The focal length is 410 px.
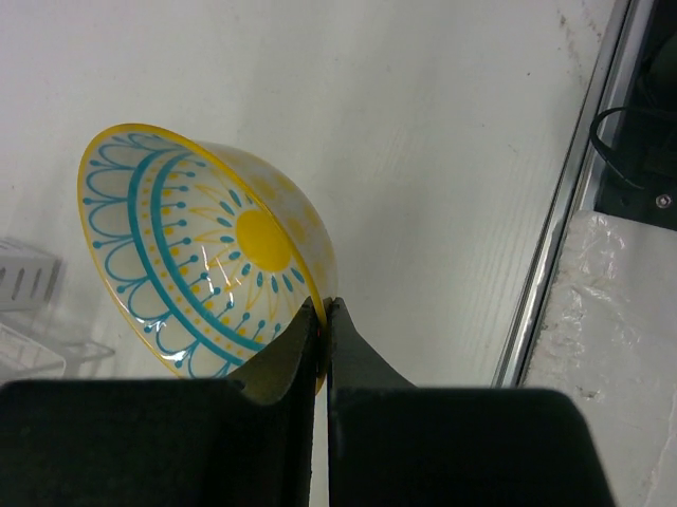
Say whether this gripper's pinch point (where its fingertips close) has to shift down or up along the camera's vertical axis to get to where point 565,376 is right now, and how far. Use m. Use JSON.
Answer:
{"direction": "down", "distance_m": 0.059}

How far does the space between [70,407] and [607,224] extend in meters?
0.326

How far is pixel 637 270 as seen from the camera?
0.279 m

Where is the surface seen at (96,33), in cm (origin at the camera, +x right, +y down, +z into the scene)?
(-24.4, -22.0, 40.1)

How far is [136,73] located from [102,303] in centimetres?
21.9

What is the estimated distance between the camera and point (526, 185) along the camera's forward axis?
304mm

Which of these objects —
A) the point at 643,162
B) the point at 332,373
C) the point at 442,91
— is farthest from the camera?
the point at 442,91

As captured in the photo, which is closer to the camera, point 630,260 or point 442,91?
point 630,260

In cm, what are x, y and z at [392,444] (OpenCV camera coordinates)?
(0.4, 1.4, 3.1)

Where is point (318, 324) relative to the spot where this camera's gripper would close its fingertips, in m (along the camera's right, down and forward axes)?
(0.000, -0.004, -0.026)

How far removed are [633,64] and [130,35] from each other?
43.0 centimetres

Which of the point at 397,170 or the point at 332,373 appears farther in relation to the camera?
the point at 397,170

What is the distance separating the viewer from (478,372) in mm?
301

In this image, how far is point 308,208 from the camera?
15.1 centimetres

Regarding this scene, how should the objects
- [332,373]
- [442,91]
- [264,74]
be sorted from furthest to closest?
[264,74]
[442,91]
[332,373]

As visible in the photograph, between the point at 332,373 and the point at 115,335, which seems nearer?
the point at 332,373

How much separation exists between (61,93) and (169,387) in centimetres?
48.8

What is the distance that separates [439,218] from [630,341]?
15.5cm

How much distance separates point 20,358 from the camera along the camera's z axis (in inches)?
15.45

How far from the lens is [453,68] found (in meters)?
0.322

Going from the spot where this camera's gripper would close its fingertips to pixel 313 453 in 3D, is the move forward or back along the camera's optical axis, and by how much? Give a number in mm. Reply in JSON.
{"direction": "back", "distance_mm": 94}

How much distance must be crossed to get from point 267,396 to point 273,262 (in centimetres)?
12.6

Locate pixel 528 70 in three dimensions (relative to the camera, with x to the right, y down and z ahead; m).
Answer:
(0.139, -0.141, 0.309)

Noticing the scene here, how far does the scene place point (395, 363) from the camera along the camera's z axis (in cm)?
31.5

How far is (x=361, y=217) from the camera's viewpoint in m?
0.329

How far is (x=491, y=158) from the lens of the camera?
31.1 centimetres

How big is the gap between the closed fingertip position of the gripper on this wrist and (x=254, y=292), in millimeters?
58
